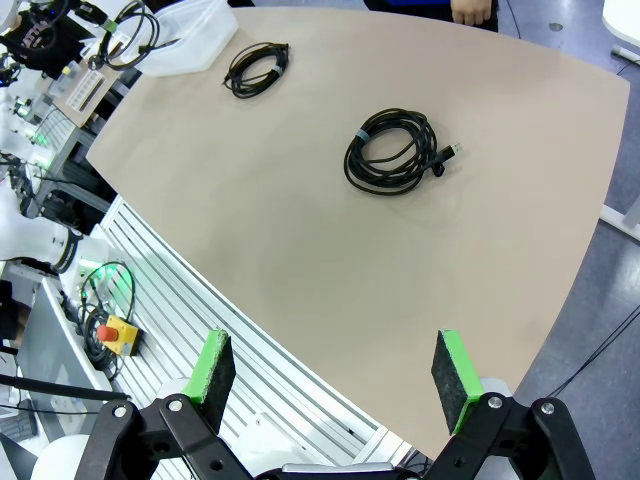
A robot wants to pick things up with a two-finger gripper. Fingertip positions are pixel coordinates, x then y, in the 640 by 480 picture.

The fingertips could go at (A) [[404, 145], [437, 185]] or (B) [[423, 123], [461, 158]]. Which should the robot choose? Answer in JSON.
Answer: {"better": "A", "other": "finger_hits_object"}

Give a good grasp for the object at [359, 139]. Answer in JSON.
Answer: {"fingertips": [[389, 152], [425, 187]]}

